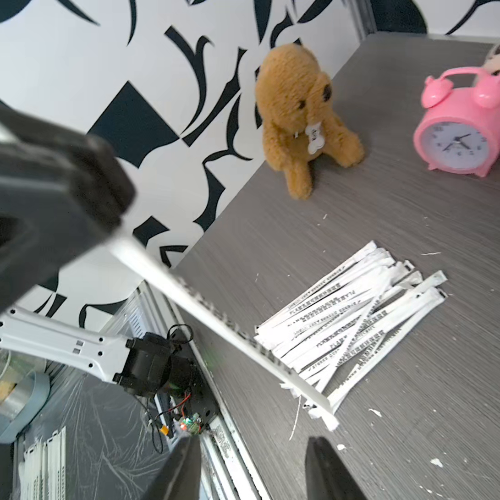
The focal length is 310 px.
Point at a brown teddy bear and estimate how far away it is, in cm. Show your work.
Position in the image: (303, 129)
Edges: (262, 136), (330, 103)
Apparent span = √((330 - 262)² + (136 - 103)²) = 76 px
True span ≈ 11.0 cm
Distance = focal length × true span / apparent span = 310 × 11.0 / 76 = 44.9 cm
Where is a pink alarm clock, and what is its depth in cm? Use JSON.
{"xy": [468, 123], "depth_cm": 36.5}
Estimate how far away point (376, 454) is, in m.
0.369
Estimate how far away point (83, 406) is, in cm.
72.8
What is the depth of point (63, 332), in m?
0.427
